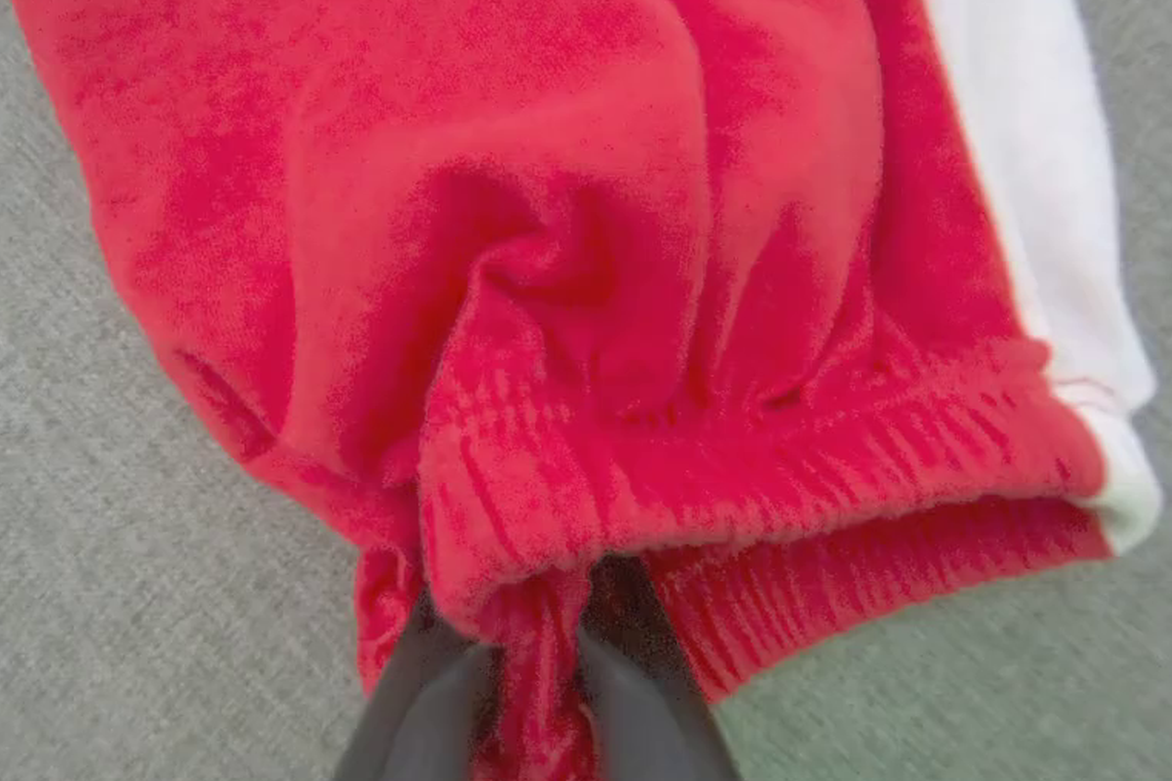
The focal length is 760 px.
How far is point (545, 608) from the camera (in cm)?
7.8
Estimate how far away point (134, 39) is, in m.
0.113
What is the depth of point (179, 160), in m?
0.110
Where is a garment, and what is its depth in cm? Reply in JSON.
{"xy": [592, 157], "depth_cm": 8.2}
